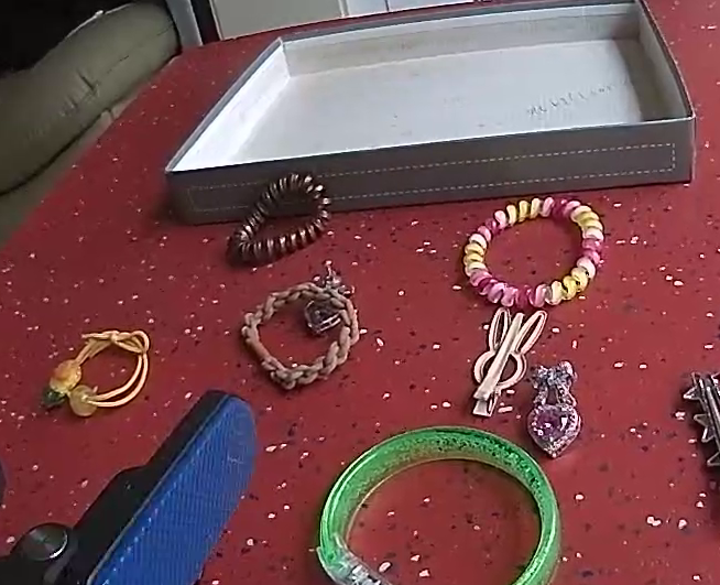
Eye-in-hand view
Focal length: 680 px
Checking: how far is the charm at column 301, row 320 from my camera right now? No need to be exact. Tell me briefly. It's roughly 308 mm from the lens.
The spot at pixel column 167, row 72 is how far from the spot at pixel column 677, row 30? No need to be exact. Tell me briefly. Just about 494 mm.
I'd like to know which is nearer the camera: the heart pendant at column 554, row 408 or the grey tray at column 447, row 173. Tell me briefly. Closer: the heart pendant
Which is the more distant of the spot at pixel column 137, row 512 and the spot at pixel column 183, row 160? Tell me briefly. The spot at pixel column 183, row 160, it's more distant.
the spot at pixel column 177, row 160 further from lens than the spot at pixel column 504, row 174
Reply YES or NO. YES.
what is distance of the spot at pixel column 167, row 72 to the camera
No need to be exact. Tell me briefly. 660 mm or so.
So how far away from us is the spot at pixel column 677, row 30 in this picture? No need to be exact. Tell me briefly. The camera is 456 mm from the spot at pixel column 677, row 30.
